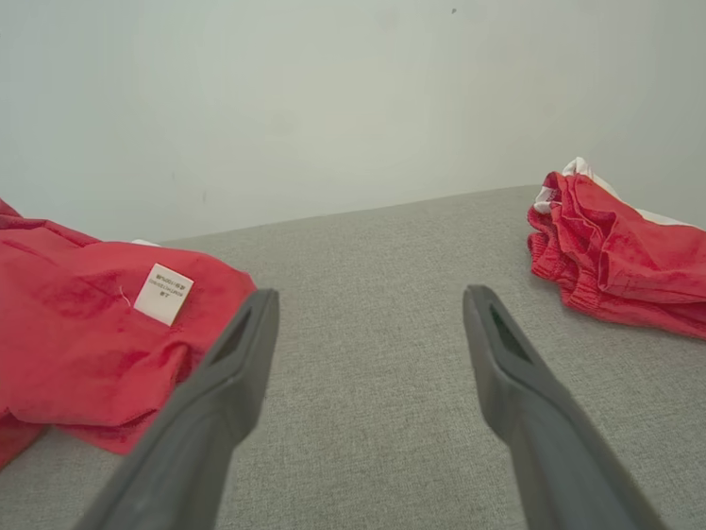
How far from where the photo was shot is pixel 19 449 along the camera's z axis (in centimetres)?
25.1

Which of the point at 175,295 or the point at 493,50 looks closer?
the point at 175,295

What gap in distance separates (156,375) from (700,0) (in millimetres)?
813

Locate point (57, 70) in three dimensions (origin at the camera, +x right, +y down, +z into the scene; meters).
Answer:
(-0.368, -0.242, 0.603)

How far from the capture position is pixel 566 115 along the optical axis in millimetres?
665

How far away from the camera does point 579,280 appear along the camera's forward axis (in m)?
0.287

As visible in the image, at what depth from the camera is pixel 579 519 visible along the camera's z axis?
57 mm

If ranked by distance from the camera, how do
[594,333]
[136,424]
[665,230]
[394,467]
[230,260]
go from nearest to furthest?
[394,467]
[136,424]
[594,333]
[665,230]
[230,260]

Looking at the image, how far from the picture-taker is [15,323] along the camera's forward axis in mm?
257

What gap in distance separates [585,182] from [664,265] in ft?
0.281

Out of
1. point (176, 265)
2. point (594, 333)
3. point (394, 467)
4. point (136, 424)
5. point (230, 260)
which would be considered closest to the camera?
point (394, 467)

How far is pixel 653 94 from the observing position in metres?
0.659

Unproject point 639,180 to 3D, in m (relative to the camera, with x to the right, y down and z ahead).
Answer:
(0.460, -0.137, 0.712)

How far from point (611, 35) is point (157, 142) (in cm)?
64.0

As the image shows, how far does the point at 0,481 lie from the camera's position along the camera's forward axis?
241mm

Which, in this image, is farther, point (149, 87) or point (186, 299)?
point (149, 87)

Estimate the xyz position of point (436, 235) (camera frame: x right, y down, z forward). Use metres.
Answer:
(0.078, -0.028, 0.425)

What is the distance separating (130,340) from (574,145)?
65.8cm

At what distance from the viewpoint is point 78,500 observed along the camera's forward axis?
0.742 feet

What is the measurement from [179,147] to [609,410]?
606 millimetres

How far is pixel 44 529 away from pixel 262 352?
8.13 inches

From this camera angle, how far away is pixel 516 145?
67.8 centimetres

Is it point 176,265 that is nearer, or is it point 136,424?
point 136,424
